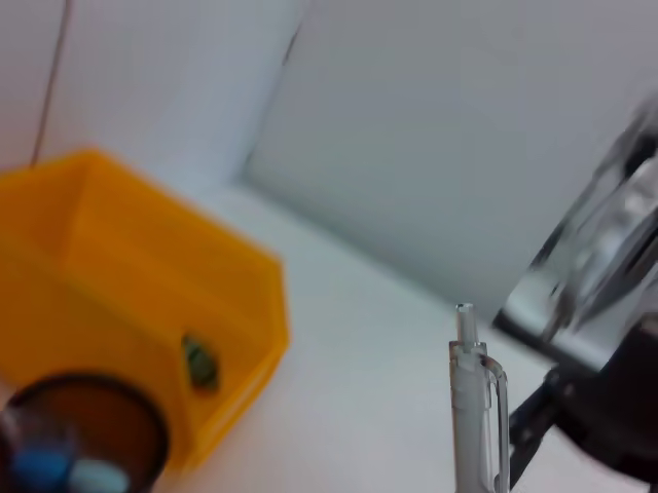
Q1. Give me the depth of the point at (381,320).
A1. 69.9 cm

Q2. Need depth of the point at (388,301) from the camera.
A2. 73.8 cm

Q3. Where along the depth axis is the point at (559,178), counting from the camera?
A3. 73.6 cm

Q4. Guess how far the point at (116,262) is from the lens.
A4. 52.1 cm

